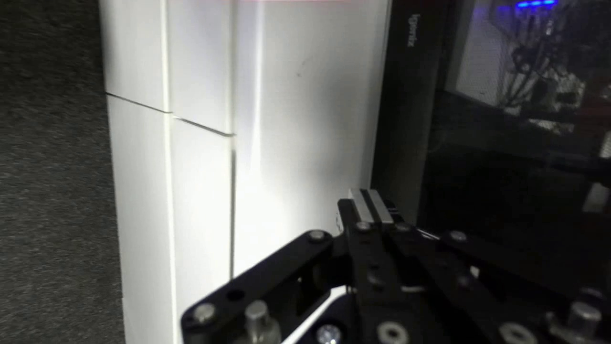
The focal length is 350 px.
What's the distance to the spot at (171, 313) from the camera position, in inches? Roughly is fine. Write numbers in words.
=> twenty inches
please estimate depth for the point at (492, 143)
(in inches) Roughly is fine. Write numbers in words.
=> ten inches
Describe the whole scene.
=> A black mechanical gripper reaches in from the bottom of the picture, over a pale flat surface. White panels and dark grey flooring are on the left, and the scene looks turned on its side. On the right is a dark glossy panel with bright blue lights and some wiring or parts near the top.
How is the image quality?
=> Slightly blurry and grainy, with uneven lighting.
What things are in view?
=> A black gripper, white panels that look like drawer fronts, a pale flat surface, a dark glossy panel with blue lights, and dark grey flooring.
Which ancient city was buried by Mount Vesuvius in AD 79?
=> Pompeii
